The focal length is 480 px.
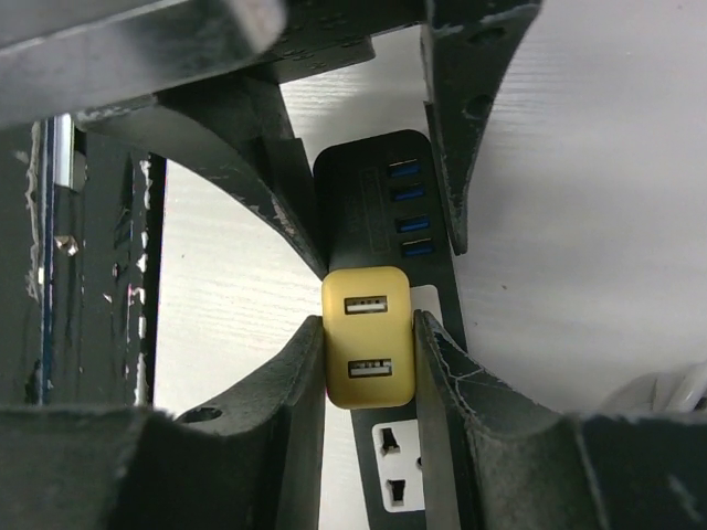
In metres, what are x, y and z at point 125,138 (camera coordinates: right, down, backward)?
(-0.054, -0.030, -0.115)

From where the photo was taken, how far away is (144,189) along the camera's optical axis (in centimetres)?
25.1

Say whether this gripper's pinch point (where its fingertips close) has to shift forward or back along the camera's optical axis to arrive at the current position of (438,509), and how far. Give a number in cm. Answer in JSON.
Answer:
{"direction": "back", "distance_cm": 5.9}

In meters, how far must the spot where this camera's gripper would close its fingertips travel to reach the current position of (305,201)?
0.057

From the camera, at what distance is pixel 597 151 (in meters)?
0.194

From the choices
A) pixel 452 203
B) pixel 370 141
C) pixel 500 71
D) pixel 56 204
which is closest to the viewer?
pixel 500 71

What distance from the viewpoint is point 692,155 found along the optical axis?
0.185 meters

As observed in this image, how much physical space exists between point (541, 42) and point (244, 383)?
186mm

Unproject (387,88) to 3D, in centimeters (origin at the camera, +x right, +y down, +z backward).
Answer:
(1.6, -8.0, -21.6)

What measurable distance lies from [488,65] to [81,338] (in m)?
0.254

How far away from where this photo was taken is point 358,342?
136 millimetres

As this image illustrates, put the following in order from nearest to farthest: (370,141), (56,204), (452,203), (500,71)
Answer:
1. (500,71)
2. (452,203)
3. (370,141)
4. (56,204)

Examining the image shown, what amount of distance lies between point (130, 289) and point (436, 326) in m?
0.191

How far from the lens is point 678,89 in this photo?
185mm

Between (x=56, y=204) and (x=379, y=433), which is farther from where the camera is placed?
(x=56, y=204)

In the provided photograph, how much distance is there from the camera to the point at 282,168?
0.540 ft

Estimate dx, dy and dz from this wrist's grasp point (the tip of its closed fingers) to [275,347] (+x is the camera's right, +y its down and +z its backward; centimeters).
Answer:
(-4.4, 2.3, -8.9)

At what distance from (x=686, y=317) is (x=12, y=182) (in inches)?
13.35

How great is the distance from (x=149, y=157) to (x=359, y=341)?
173 mm

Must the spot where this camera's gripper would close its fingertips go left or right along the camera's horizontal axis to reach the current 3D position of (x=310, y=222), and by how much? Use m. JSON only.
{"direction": "left", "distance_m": 0.022}

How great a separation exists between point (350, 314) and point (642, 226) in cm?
13.6

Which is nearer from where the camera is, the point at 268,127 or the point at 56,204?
the point at 268,127

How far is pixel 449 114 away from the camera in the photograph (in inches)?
5.01

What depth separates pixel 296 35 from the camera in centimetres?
11.7

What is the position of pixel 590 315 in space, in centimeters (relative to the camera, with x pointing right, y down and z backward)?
(10.1, 2.1, -19.9)

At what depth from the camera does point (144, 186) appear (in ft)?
0.823

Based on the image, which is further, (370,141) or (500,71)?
(370,141)
